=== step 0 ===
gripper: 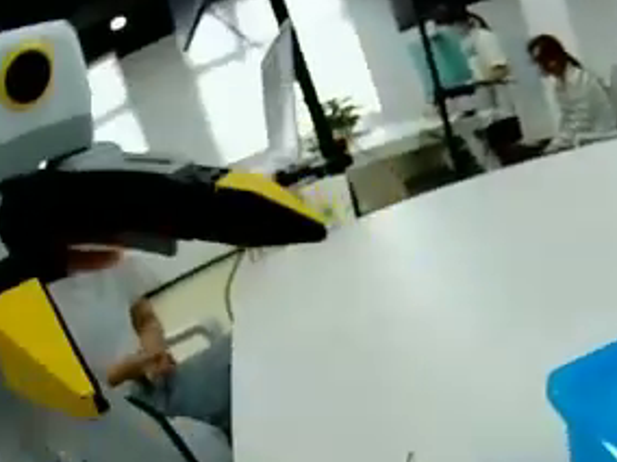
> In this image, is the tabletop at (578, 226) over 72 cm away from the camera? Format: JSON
{"estimate": false}
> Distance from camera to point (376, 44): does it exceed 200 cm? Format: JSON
{"estimate": true}
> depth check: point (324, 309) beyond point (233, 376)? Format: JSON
{"estimate": true}
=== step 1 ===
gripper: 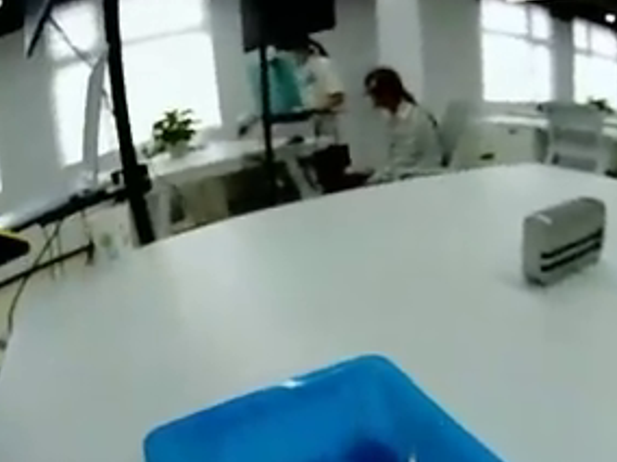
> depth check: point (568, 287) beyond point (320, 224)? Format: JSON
{"estimate": false}
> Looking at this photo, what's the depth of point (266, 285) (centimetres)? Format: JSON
{"estimate_cm": 47.3}
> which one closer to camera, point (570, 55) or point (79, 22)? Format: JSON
{"estimate": "point (79, 22)"}
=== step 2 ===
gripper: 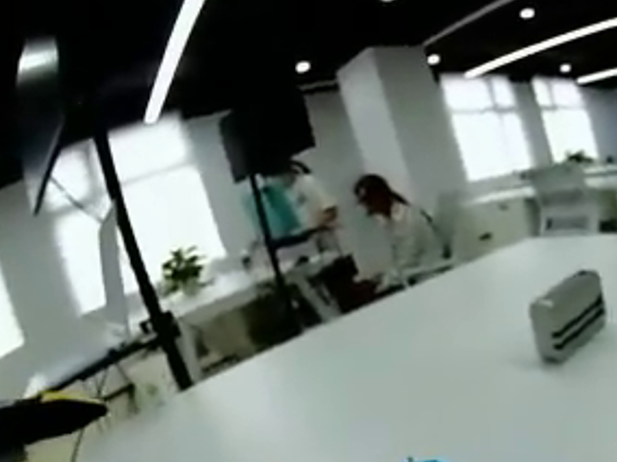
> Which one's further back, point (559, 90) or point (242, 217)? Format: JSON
{"estimate": "point (559, 90)"}
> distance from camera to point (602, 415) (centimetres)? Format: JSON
{"estimate_cm": 27.9}
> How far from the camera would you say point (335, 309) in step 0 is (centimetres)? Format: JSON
{"estimate_cm": 42.3}
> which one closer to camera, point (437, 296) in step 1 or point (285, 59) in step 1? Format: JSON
{"estimate": "point (437, 296) in step 1"}
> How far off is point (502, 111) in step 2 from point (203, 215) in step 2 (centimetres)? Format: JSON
{"estimate_cm": 400.2}
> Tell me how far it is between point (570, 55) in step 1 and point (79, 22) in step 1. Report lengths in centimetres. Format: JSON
{"estimate_cm": 588.6}
